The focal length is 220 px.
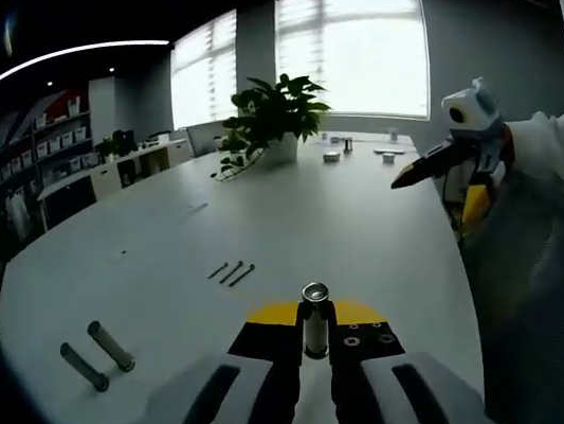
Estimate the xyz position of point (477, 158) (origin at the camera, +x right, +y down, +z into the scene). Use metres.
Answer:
(0.236, -0.064, 0.189)

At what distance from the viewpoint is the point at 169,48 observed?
3.157 meters

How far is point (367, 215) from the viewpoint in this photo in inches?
16.88

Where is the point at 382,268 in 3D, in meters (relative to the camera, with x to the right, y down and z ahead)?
(0.139, 0.081, 0.284)

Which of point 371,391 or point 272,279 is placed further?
point 272,279

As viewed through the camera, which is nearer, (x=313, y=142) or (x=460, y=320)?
(x=460, y=320)

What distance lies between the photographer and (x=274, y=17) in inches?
79.64

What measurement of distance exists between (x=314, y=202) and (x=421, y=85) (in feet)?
7.205

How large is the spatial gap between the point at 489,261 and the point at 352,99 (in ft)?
7.744

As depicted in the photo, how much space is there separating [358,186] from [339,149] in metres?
0.562

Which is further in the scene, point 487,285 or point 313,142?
point 313,142

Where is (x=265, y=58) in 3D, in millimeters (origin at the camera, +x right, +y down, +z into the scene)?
(-274, -1897, 2328)

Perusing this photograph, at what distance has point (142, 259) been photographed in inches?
13.96

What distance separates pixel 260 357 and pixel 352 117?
8.136ft

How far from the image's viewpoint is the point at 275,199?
54.8cm

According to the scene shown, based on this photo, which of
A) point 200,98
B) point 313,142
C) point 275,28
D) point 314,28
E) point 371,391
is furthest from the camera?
point 200,98

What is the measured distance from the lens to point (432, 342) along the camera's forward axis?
16.3 cm

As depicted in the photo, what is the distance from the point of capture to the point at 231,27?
2425 mm

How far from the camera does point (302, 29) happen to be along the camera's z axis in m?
1.999

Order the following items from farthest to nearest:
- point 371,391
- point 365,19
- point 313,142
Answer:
point 365,19, point 313,142, point 371,391

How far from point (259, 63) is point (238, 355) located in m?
3.028

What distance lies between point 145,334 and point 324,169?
2.348 feet

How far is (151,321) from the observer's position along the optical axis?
0.750ft
